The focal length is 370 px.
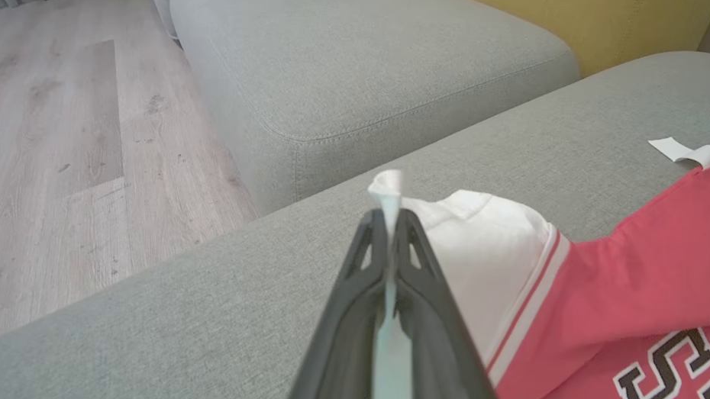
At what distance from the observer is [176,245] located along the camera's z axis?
0.81 metres

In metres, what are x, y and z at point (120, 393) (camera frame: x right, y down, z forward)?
(-0.130, 0.108, 0.216)

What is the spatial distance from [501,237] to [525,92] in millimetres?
484

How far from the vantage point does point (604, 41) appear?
0.60 metres

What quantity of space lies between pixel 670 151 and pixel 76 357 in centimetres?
47.7

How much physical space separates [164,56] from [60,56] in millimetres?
561

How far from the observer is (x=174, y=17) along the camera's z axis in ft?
3.53

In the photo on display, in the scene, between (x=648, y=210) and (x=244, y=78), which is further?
(x=244, y=78)

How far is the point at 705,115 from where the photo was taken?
1.115 feet

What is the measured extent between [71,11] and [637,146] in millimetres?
2992

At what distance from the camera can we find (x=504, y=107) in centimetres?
54.0

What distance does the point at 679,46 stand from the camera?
24.80 inches

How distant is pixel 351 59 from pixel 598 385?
496 mm

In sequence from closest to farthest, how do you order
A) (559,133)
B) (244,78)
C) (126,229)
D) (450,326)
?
(450,326), (559,133), (244,78), (126,229)

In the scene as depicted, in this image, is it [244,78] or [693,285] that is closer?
[693,285]

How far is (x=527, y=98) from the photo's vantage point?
0.56 m

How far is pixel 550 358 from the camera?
0.17 metres

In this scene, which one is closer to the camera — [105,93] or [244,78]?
[244,78]

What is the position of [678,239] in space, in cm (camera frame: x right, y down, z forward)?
(21.1, 2.7, 22.1)

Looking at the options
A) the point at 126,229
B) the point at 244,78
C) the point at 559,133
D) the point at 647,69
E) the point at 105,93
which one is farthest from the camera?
the point at 105,93

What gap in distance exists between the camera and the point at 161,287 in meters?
0.28

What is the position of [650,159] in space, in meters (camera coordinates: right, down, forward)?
(0.254, -0.034, 0.294)

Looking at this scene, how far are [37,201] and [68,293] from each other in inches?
14.54
